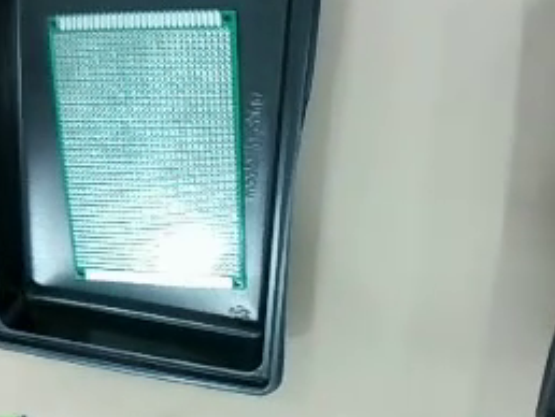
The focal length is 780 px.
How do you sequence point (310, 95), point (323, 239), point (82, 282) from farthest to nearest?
1. point (82, 282)
2. point (323, 239)
3. point (310, 95)

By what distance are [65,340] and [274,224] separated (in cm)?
11.0

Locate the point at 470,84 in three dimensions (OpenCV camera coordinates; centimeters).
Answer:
(7.5, -4.8, 29.0)

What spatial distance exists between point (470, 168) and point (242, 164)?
3.64 inches

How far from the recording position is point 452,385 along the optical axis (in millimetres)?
337

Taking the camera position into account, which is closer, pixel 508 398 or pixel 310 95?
pixel 310 95

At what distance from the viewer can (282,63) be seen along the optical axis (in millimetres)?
296

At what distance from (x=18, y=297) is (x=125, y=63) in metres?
0.124

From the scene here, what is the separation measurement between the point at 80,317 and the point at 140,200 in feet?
0.211

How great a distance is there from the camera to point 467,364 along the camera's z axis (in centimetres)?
33.2

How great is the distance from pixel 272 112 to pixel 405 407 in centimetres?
14.8

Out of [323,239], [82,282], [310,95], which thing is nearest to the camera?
[310,95]

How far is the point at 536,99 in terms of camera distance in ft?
0.945

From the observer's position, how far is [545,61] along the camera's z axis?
28.3 centimetres

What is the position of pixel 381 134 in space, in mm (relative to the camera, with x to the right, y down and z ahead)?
(41, -29, 302)

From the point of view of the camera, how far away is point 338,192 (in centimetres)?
31.4

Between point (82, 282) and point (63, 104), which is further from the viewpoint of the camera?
point (82, 282)

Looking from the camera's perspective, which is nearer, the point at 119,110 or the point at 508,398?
the point at 119,110

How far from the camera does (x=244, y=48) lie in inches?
11.73

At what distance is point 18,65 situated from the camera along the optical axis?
1.025ft

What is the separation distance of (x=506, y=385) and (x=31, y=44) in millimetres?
257

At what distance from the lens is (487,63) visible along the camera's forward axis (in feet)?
0.940

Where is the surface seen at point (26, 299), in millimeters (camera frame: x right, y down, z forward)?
(-118, 43, 347)
